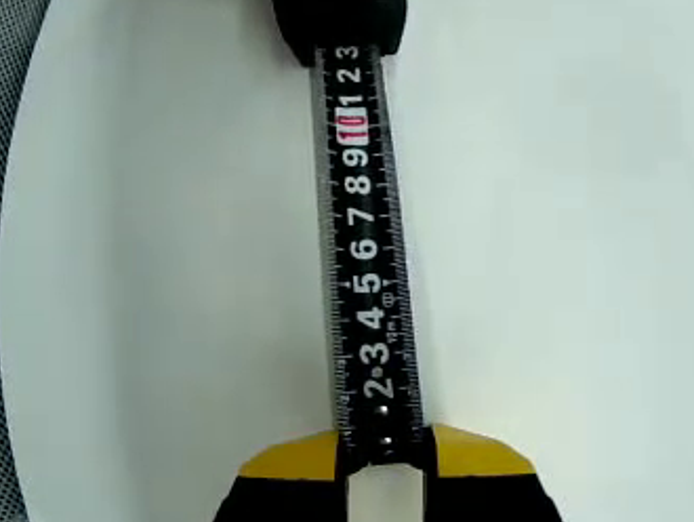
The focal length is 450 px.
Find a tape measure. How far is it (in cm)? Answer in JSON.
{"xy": [373, 354], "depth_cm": 11.9}
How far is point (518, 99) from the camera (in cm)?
14.8
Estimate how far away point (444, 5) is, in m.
0.160
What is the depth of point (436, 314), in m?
0.134
